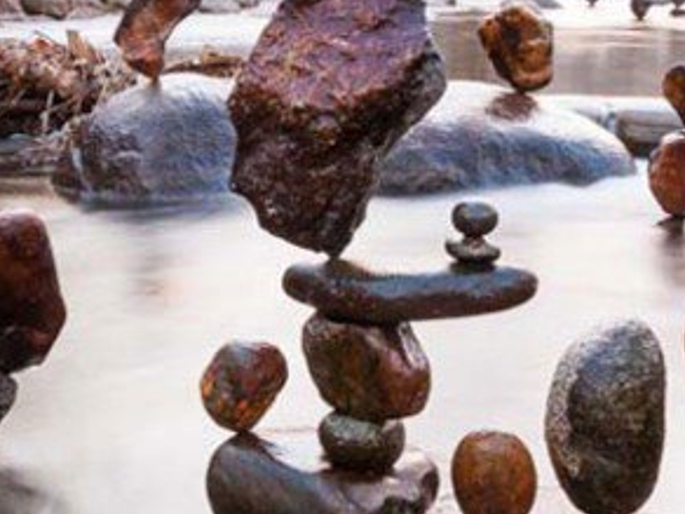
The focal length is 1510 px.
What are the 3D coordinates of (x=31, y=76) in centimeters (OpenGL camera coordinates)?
(-169, 98, -834)

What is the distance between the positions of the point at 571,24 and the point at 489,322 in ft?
44.3

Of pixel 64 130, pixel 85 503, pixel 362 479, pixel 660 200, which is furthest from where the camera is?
pixel 64 130

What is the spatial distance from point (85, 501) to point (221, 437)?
1.68 ft

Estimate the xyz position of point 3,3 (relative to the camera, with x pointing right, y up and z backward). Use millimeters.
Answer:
(-3155, 2353, -14358)

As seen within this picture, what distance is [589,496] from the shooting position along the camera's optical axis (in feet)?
7.76

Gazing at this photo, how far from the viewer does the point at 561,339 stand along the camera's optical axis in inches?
171

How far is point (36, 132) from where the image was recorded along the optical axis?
8490 millimetres

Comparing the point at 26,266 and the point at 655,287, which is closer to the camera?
the point at 26,266

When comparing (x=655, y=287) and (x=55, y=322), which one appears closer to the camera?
(x=55, y=322)

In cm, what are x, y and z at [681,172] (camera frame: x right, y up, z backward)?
(134, 33, -596)

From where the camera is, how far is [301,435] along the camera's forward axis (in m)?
2.52

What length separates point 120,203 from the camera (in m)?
6.60

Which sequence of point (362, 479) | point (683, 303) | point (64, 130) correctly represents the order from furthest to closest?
1. point (64, 130)
2. point (683, 303)
3. point (362, 479)

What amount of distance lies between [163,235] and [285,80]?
3.67 metres

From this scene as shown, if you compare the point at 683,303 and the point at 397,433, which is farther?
the point at 683,303

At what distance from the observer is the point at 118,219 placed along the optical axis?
627 centimetres

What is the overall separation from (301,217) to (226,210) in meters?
4.07

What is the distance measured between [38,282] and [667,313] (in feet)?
7.24

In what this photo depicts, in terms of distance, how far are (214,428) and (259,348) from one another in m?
1.09

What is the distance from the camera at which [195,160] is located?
6.78 m

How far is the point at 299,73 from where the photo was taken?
232 centimetres

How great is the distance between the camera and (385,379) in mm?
2328
